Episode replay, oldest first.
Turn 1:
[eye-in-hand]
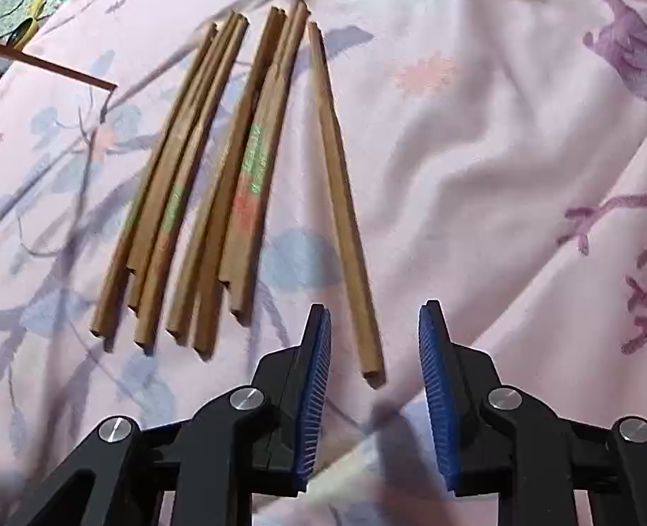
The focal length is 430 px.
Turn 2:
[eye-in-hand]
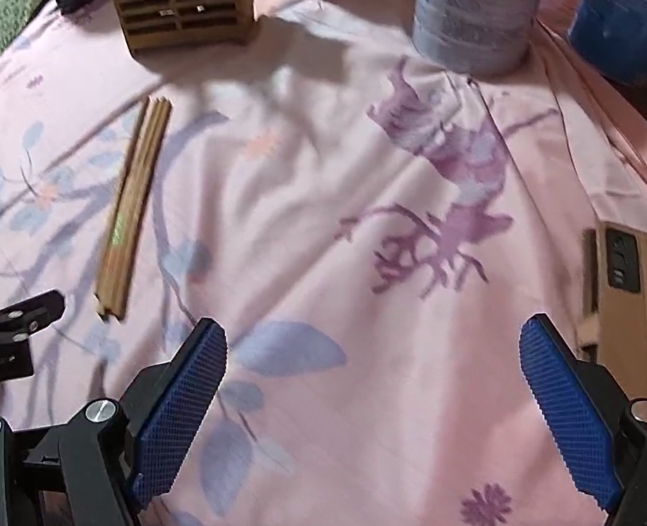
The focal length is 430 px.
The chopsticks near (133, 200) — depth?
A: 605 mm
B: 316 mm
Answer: B
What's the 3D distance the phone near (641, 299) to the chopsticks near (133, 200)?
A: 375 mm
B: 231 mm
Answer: A
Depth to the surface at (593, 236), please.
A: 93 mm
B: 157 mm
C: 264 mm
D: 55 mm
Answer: C
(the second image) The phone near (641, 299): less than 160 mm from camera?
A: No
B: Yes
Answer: A
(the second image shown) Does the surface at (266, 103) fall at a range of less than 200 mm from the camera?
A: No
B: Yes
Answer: A
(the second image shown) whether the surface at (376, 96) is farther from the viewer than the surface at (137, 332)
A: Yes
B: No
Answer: A
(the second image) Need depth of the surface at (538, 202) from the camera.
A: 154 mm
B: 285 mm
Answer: B
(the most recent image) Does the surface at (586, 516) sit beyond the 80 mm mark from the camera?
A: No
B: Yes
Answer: B
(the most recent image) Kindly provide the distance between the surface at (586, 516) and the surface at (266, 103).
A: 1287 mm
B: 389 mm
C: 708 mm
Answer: B
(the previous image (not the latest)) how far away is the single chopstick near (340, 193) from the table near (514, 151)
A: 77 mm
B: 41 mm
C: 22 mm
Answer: A
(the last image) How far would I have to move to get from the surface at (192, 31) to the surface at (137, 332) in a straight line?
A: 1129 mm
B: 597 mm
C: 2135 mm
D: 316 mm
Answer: D
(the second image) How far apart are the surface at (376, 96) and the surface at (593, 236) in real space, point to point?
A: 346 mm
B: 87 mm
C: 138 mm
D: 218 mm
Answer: D
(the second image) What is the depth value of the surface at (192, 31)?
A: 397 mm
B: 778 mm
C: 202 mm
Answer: A
